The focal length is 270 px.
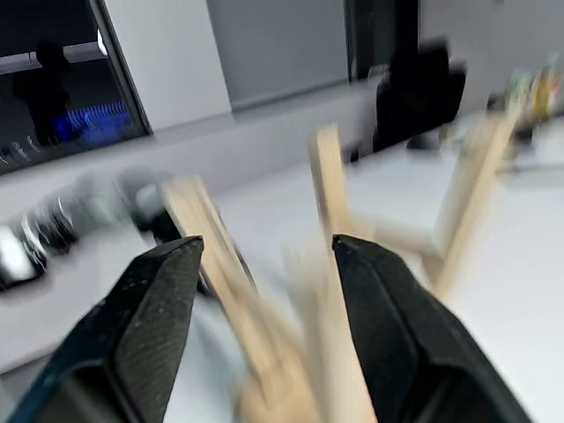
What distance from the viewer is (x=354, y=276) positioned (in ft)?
0.26

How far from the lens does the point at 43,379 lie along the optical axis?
4.8cm

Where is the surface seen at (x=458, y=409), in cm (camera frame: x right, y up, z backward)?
(3.6, -3.6, -5.2)

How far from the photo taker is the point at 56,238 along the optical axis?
0.33 m

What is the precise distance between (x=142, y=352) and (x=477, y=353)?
0.230 ft

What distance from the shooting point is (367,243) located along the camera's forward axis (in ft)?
0.28

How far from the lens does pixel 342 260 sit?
92 millimetres

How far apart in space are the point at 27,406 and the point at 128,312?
2.1cm

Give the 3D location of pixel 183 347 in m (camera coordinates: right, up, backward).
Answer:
(-0.030, -0.038, -0.084)

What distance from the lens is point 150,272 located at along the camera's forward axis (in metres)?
0.07

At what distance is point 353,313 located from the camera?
0.08 m

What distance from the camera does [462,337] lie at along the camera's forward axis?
56 millimetres

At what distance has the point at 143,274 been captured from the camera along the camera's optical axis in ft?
0.22

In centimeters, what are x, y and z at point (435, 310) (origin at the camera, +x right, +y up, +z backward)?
(3.5, -1.8, -5.9)
